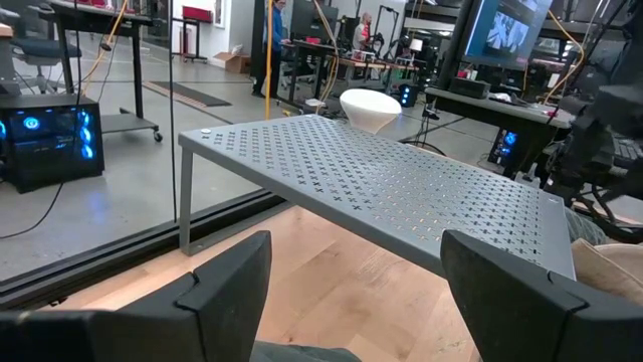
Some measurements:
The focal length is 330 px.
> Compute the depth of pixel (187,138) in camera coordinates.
11.9 inches.
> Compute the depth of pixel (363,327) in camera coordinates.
12.9 inches.
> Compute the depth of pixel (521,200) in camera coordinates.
11.7 inches.
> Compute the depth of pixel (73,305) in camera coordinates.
11.4 inches.
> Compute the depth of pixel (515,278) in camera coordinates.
2.8 inches.
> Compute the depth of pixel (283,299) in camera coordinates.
13.3 inches.
